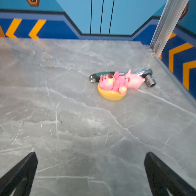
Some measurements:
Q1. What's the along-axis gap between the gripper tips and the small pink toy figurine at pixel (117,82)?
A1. Around 0.139 m

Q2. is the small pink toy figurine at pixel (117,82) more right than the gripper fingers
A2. Yes

